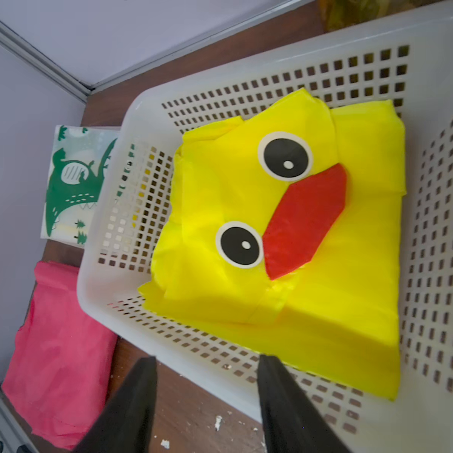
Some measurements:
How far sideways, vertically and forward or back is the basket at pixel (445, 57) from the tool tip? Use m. 0.159 meters right, 0.107 meters up and 0.133 meters forward from the fingertips.
